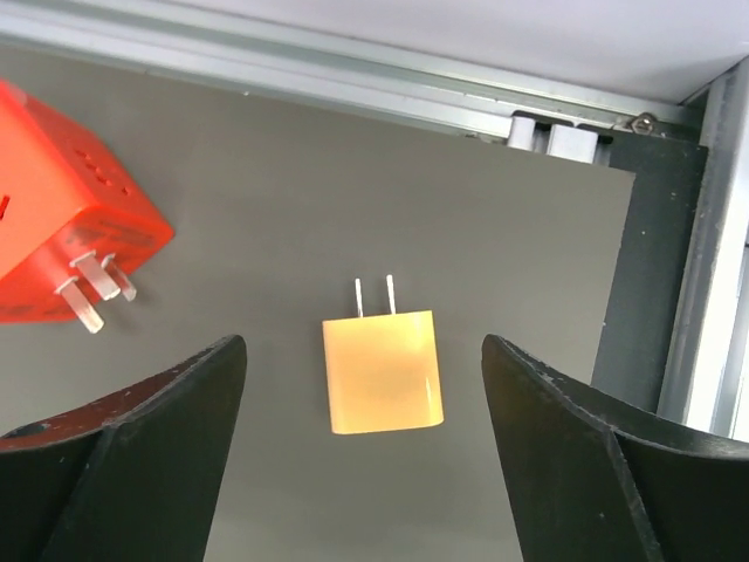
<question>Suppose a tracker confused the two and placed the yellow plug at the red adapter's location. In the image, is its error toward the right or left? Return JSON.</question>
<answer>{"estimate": "left"}</answer>
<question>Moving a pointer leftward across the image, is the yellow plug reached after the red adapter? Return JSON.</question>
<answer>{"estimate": "no"}</answer>
